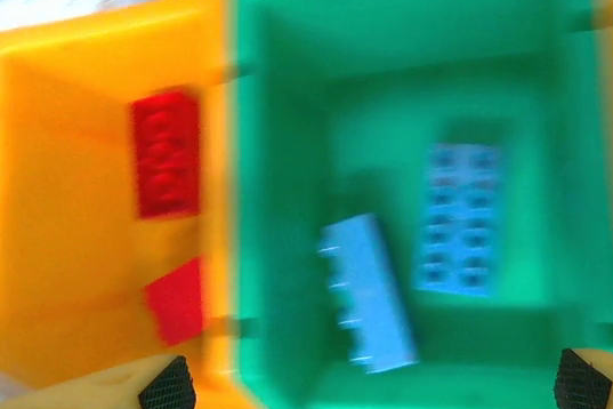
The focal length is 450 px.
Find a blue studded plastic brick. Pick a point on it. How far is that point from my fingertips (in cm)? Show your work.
Where the fingertips would meet: pixel (374, 372), depth ≈ 9.3 cm
Blue studded plastic brick: pixel (373, 317), depth ≈ 18.1 cm
Ahead = object depth - fingertip depth = 18.1 - 9.3 = 8.8 cm
Right of the fingertips ≈ 0.1 cm
Down from the fingertips ≈ 1.1 cm
Straight-line distance = √(ahead² + right² + down²) = √(8.8² + 0.1² + 1.1²) = 8.9 cm
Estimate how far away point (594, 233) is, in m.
0.124
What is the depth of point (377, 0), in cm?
16.1
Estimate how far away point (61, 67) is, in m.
0.200
